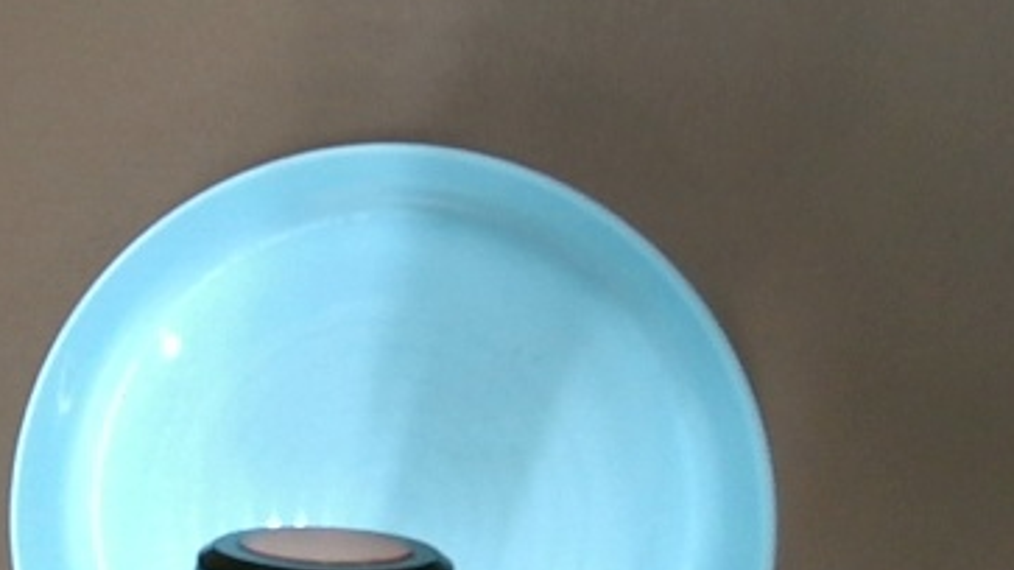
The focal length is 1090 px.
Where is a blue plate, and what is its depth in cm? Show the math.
Pixel: (417, 342)
Edges: (22, 429), (773, 524)
Apparent span = √((773 − 22)² + (524 − 429)²) = 757 px
Actual span ≈ 18.6 cm
Depth = focal length × actual span / apparent span = 1090 × 18.6 / 757 = 26.8 cm
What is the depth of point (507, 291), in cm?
27.0
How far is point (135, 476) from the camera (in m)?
0.274
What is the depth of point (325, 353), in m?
0.272
